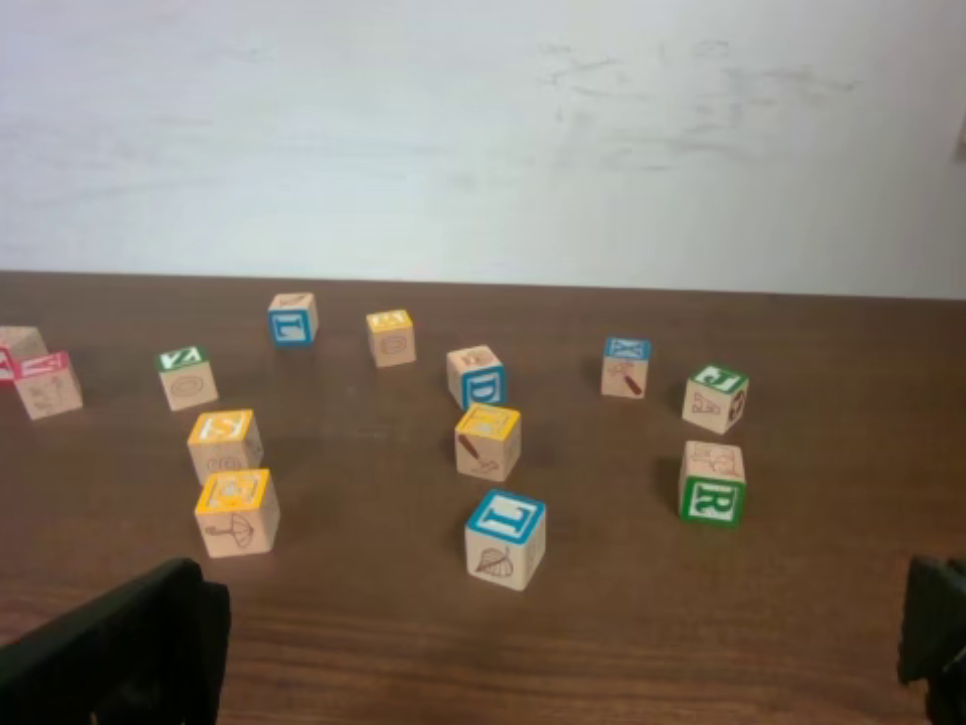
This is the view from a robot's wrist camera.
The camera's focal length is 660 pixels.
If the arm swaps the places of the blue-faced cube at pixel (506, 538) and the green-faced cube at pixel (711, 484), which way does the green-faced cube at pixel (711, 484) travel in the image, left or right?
left
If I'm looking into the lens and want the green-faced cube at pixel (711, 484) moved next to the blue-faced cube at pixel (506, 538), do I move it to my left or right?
right
